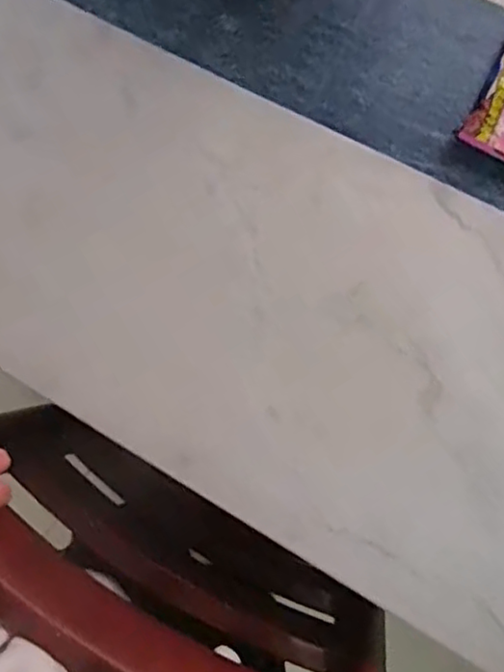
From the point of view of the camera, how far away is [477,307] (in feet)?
1.80

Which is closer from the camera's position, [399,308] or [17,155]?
[399,308]

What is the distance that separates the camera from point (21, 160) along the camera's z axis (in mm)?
608

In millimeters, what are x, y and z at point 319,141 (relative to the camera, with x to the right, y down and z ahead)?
(62, -176, 584)

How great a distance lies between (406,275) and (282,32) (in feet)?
0.89

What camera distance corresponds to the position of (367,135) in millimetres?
589

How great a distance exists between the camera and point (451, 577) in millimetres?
497

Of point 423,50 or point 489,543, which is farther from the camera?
point 423,50

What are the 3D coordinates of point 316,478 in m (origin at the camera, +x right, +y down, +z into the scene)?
(0.054, 0.118, 0.522)

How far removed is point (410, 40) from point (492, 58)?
79 mm

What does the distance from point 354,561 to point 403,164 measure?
0.34 meters

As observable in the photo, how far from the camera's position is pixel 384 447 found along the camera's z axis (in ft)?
1.71

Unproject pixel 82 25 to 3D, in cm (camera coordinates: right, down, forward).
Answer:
(-16.1, -29.7, 63.3)

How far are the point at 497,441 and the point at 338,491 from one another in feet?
0.46

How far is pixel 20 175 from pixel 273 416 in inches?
12.66

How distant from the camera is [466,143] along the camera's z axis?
0.58 meters

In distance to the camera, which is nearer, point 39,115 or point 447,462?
point 447,462

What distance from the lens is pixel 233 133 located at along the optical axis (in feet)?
1.97

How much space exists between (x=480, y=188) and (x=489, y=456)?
0.24m

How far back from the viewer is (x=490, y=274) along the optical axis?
1.814 feet

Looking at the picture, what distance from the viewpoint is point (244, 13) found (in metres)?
0.64
